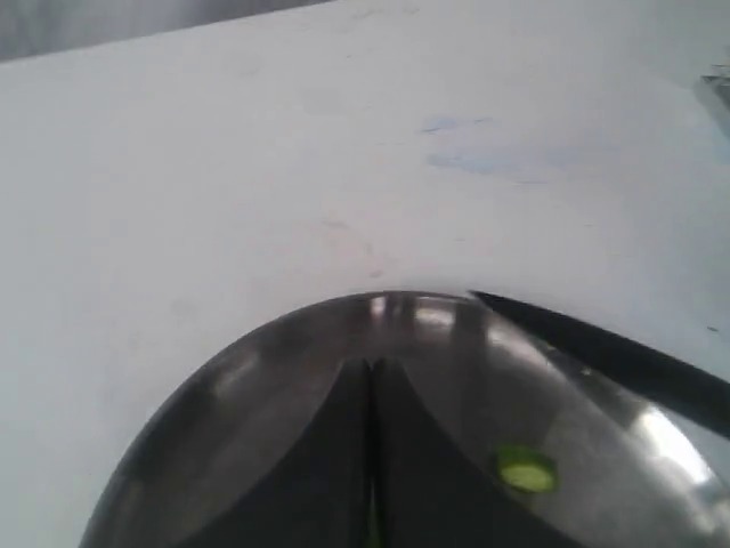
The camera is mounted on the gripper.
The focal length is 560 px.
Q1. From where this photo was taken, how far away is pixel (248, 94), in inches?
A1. 15.5 in or so.

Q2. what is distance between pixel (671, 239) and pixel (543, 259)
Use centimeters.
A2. About 9.1 cm, straight-line.

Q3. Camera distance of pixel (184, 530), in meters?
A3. About 0.213 m from the camera.

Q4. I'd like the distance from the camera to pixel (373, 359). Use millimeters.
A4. The depth is 268 mm.

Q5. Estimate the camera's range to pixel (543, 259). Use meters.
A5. The depth is 0.323 m.

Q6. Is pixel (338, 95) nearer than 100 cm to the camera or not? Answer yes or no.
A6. Yes.

